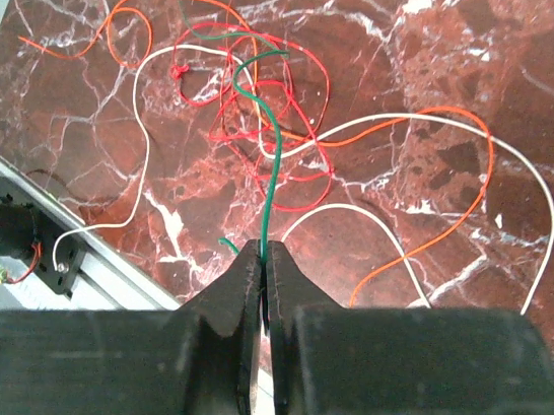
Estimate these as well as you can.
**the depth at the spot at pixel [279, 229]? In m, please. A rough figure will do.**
0.34 metres

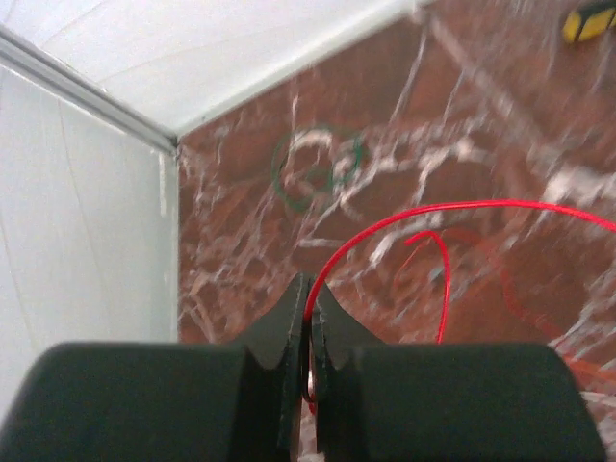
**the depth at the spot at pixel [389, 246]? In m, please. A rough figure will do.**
0.39 metres

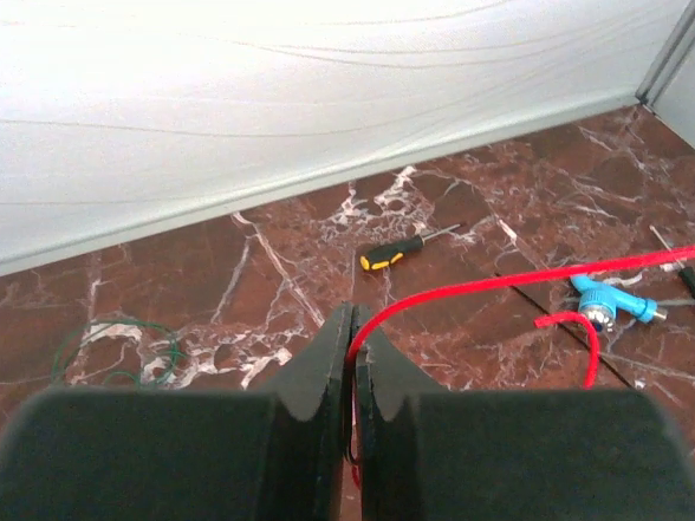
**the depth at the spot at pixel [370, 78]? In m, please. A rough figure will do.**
0.56 metres

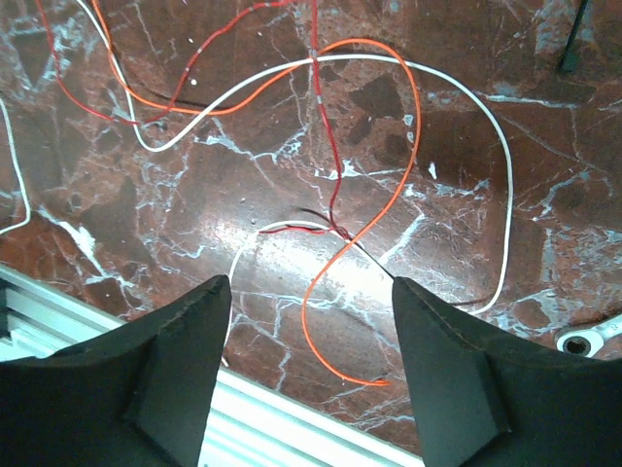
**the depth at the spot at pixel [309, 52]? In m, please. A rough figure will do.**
0.22 metres

